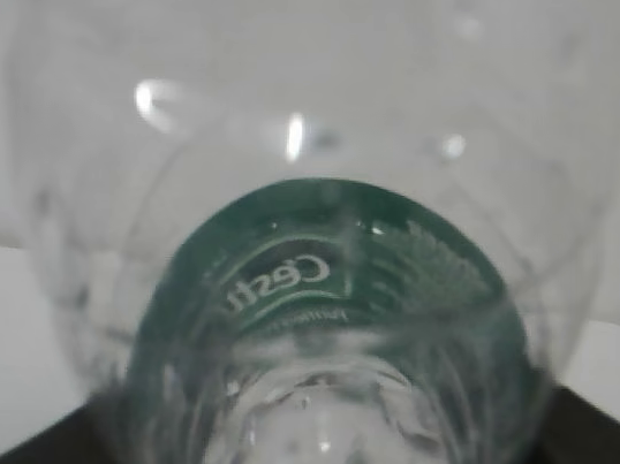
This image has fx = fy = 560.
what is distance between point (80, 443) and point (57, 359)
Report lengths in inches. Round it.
17 in
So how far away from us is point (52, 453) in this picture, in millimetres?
71 mm
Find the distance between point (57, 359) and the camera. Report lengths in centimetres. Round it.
46 cm
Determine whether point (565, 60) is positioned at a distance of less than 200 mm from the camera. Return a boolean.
False
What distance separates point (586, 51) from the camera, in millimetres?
420 mm
